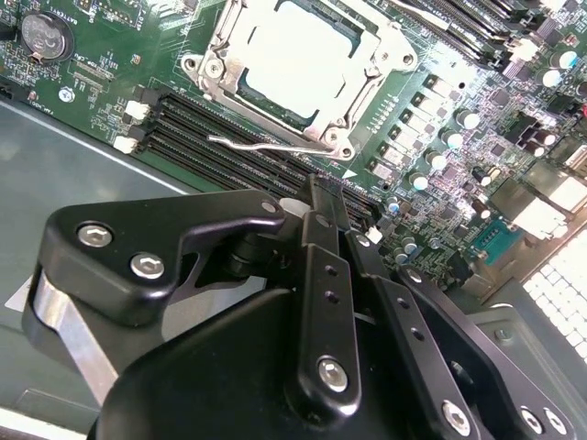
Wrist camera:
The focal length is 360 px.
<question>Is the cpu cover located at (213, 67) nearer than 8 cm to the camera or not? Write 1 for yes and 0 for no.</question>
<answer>0</answer>
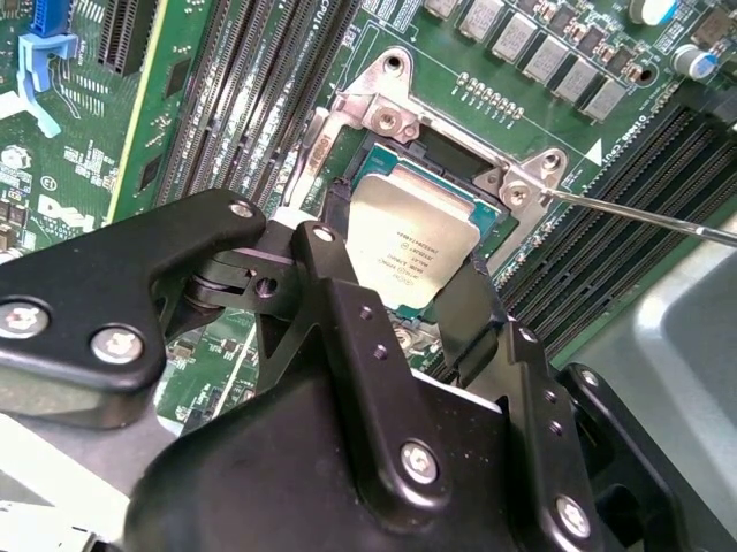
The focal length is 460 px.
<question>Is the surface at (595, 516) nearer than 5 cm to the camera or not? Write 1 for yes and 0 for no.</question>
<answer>0</answer>
